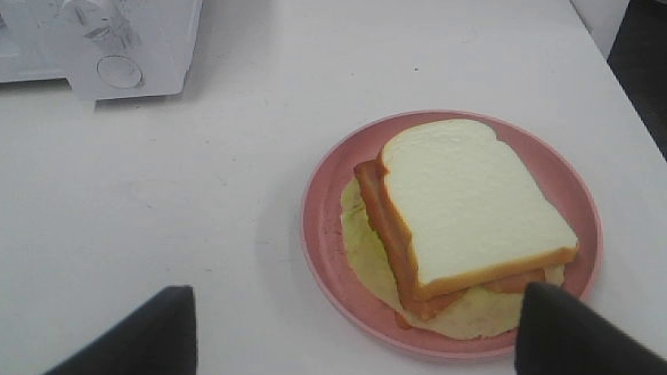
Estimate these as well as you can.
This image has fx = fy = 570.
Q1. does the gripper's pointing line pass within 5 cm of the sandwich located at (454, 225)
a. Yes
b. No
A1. b. No

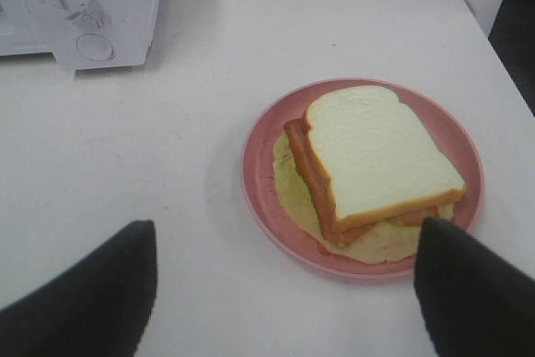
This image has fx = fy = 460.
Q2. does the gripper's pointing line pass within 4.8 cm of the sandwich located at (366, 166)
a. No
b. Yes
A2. a. No

